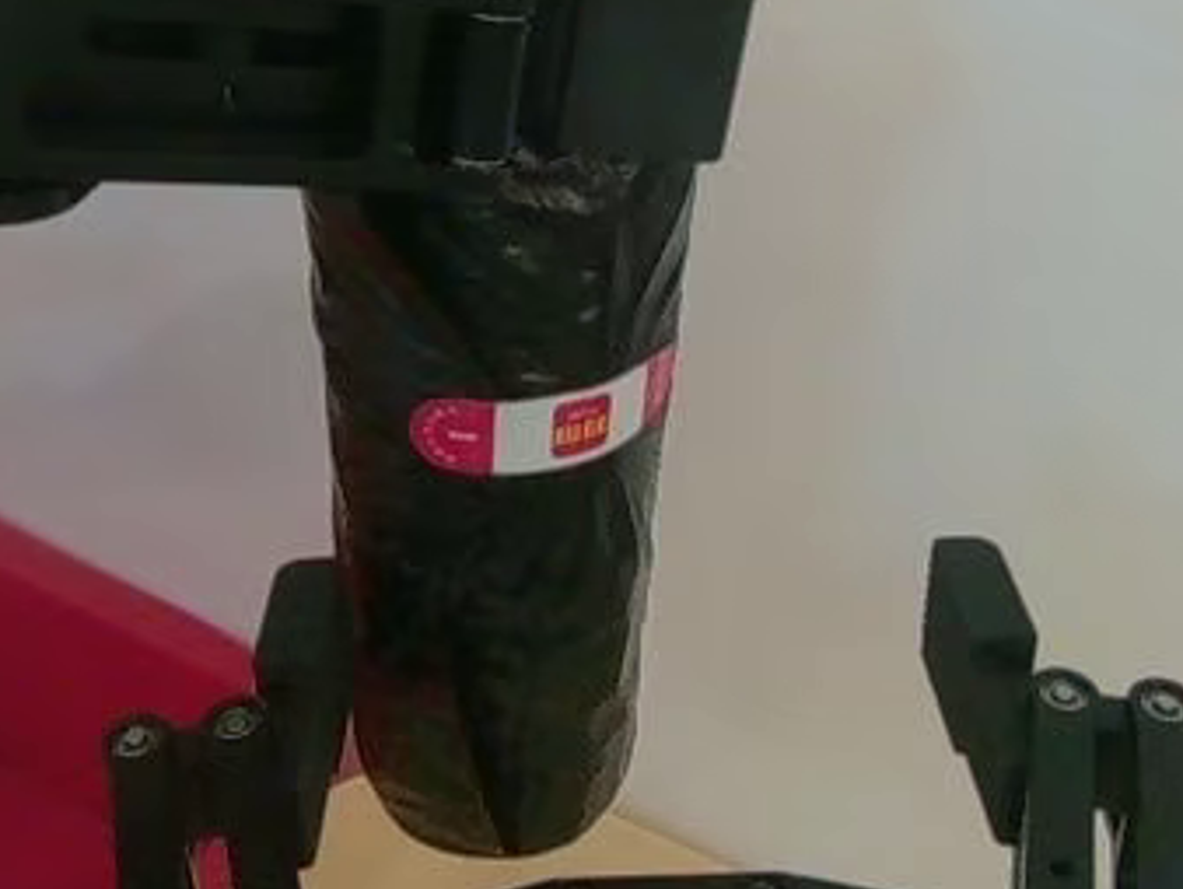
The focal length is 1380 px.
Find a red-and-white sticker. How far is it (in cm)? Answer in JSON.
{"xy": [463, 435], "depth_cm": 14.9}
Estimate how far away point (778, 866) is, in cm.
34.9
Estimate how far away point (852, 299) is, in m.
0.298
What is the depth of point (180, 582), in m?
0.372
